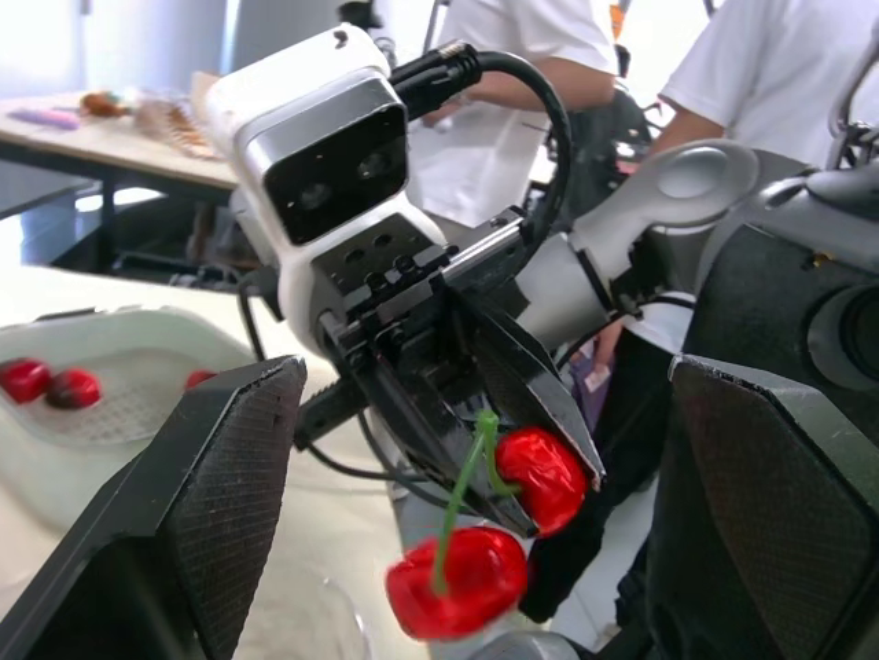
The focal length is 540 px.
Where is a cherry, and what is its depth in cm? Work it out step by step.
Location: (25, 377)
Opposite edges: (25, 359), (25, 402)
Span in pixels = 402 - 359 = 43 px
Actual span ~ 2.7 cm
Depth = focal length * actual span / span in pixels = 540 * 2.7 / 43 = 33.9 cm
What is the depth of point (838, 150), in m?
0.256
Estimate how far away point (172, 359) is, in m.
0.434
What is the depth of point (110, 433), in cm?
35.9
